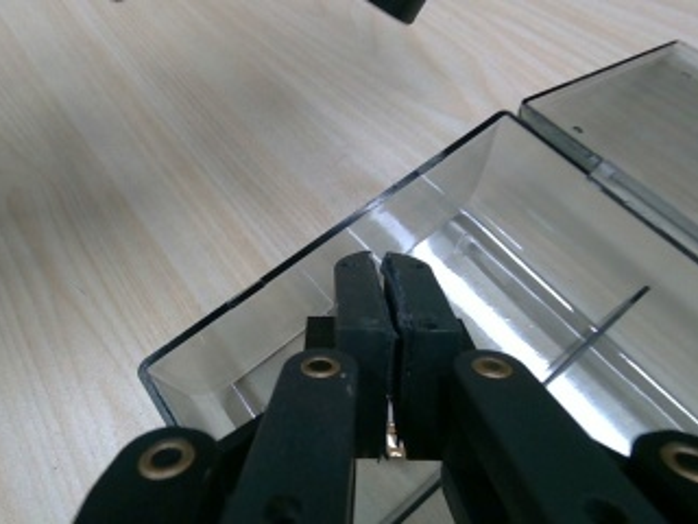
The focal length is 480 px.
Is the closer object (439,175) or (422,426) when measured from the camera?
(422,426)

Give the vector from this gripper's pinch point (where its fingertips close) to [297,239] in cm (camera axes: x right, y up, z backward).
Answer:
(-2.5, 1.5, -6.1)

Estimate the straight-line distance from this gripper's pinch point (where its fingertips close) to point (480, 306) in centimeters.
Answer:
6.0

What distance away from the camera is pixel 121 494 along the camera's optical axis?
0.050 m

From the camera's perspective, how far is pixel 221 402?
0.146 meters

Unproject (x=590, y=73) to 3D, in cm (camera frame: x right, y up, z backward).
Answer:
(10.5, 8.2, -20.7)

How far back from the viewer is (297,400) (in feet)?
0.206

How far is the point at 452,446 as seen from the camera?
74 mm

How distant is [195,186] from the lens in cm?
18.7

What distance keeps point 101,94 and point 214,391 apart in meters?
0.151

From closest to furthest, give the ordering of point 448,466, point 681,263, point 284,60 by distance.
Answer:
point 448,466 < point 681,263 < point 284,60

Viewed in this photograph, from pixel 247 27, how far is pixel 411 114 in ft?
0.317

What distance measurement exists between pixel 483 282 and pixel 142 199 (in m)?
0.133

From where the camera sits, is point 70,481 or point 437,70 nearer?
point 70,481

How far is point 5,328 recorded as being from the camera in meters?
0.162

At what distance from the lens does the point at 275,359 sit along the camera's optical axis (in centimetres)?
15.1

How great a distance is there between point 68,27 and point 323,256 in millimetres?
209

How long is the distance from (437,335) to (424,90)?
6.21 inches

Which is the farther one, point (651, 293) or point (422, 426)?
point (651, 293)

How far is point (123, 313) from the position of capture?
0.534 feet

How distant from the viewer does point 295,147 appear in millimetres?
194

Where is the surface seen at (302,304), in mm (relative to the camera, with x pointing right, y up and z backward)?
(-14, -13, -143)

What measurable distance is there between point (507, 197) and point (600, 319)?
53mm

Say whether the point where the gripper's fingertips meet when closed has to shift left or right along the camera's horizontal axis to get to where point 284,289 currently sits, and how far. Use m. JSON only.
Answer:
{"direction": "left", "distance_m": 0.023}

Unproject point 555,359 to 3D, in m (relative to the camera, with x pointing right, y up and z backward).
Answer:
(0.065, -0.030, -0.150)

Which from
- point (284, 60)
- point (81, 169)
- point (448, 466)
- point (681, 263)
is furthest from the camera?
point (284, 60)

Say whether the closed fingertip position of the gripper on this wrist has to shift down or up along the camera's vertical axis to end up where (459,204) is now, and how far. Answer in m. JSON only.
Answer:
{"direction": "up", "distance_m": 0.027}
